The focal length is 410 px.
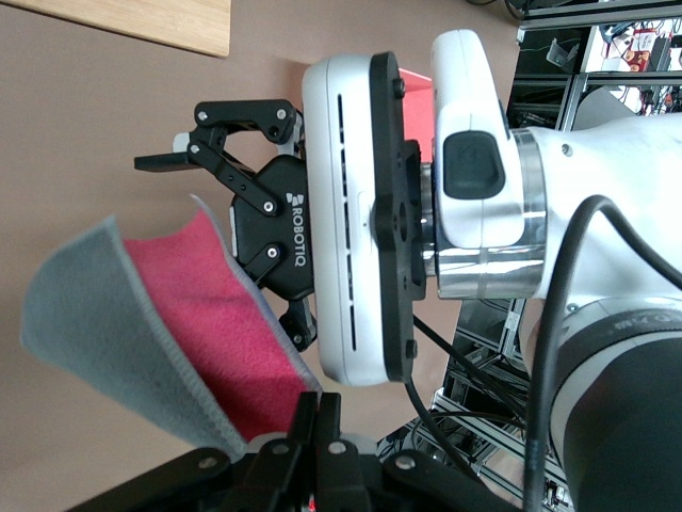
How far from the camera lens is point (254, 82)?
608 millimetres

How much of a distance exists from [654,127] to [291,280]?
0.196m

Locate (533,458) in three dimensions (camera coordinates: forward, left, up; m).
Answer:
(0.148, -0.068, -0.071)

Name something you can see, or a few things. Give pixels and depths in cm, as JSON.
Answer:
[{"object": "cloth", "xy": [160, 331], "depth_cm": 18.4}]

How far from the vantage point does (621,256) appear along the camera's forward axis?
8.05 inches

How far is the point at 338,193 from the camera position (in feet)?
0.613

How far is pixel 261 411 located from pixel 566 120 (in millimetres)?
2034

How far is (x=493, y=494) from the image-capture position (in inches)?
3.84

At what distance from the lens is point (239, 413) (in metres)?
0.181

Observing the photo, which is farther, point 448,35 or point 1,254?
point 1,254

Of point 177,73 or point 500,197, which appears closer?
point 500,197

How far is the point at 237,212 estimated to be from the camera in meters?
0.227

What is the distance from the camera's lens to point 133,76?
49.4 centimetres

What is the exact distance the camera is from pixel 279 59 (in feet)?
2.059

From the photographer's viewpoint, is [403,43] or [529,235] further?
[403,43]

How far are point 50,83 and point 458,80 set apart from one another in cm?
46.3

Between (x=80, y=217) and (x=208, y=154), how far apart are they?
37.1 cm

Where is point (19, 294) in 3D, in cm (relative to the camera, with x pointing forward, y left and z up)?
(47.6, 37.7, -4.0)
